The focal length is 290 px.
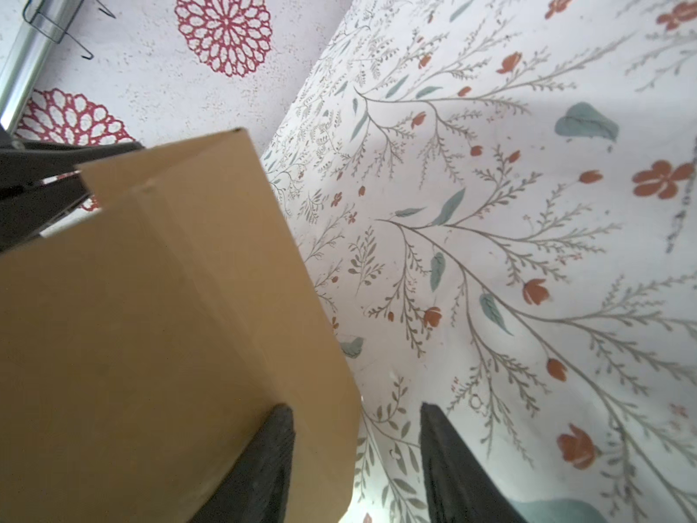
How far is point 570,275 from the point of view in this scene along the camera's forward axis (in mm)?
123

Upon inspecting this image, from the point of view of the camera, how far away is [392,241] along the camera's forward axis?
21.6cm

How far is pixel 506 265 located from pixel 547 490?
8.6 centimetres

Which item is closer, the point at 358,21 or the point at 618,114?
the point at 618,114

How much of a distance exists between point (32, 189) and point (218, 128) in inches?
22.04

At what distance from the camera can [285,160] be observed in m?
0.49

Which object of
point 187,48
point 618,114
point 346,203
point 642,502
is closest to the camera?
point 642,502

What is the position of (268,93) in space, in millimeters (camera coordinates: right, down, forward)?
(-175, -346, 644)

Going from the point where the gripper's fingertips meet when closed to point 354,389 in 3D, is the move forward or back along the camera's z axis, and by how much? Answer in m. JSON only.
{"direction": "forward", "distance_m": 0.077}

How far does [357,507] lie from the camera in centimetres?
15.7

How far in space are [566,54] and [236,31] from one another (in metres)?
0.62

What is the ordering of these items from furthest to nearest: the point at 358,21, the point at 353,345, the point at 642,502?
the point at 358,21, the point at 353,345, the point at 642,502

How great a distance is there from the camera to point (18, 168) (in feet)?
0.48

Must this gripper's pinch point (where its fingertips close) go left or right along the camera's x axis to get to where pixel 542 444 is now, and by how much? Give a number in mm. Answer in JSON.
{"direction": "right", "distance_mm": 70}

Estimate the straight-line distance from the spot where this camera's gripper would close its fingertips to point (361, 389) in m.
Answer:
0.09

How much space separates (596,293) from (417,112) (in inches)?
7.88

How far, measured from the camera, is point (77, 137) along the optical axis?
568mm

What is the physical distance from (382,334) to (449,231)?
0.244 feet

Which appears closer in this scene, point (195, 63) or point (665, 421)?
point (665, 421)

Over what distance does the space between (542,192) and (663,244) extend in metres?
0.05

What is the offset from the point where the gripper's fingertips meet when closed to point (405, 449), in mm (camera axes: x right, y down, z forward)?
(26, 40, 53)

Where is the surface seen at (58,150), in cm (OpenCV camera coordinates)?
(-15.4, -5.5, 15.9)

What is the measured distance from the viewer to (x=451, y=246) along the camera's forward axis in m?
0.17

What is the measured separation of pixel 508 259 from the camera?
146mm

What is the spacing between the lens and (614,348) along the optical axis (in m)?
0.10

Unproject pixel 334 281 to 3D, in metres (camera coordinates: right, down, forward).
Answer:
(-0.012, 0.016, 0.251)

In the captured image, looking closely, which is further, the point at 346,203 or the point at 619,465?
the point at 346,203
